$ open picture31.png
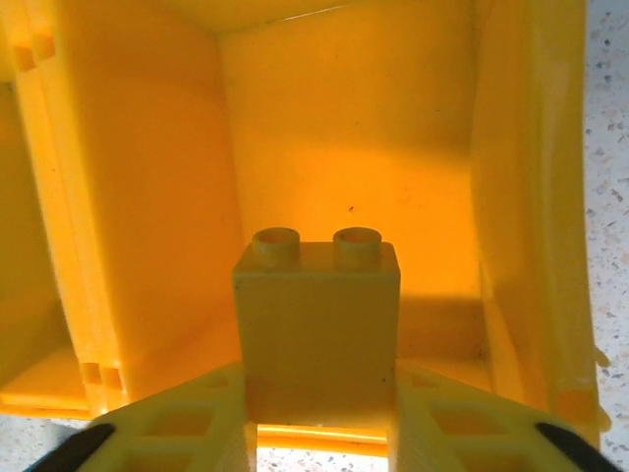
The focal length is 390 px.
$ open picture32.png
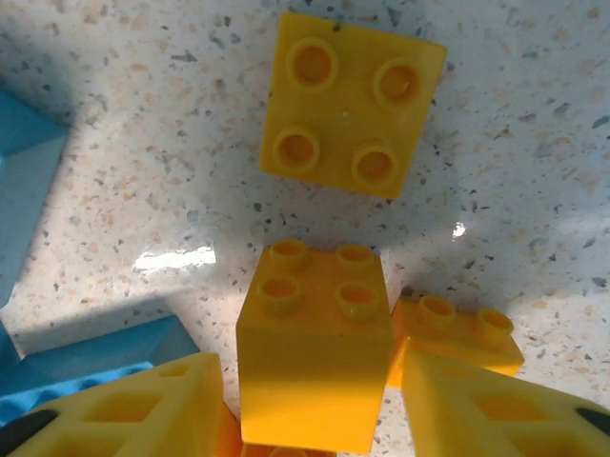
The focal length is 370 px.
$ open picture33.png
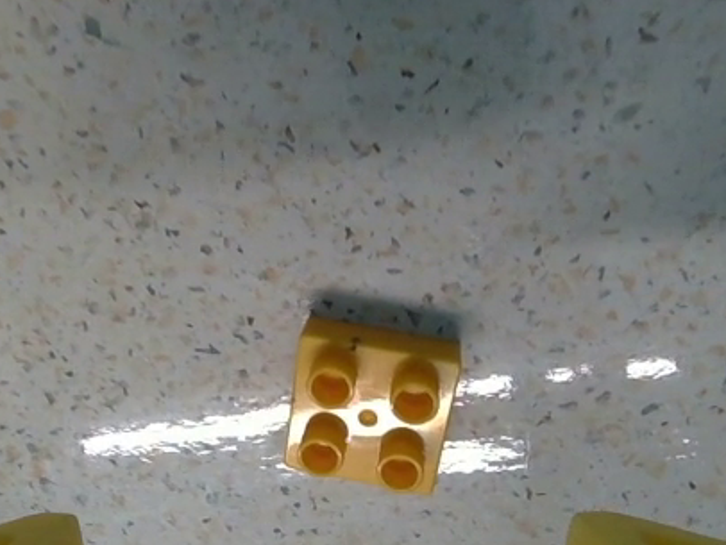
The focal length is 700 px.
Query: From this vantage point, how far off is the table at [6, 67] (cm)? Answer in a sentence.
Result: The table at [6, 67] sits about 13cm away.
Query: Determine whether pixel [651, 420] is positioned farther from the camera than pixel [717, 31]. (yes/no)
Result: Yes
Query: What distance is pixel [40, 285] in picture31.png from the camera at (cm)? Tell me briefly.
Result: Maybe 20cm.
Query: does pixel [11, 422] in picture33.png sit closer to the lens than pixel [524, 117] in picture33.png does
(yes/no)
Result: No
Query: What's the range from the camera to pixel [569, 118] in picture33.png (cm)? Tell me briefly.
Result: Around 13cm.
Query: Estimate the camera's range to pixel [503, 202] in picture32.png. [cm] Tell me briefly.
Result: 9cm.
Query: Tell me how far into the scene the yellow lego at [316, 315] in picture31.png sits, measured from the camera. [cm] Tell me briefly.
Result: Close to 8cm.
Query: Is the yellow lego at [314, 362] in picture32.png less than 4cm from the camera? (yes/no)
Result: No
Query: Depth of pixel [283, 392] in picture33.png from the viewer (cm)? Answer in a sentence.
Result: The depth is 15cm.
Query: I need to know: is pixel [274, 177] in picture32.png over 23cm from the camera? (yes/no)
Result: No
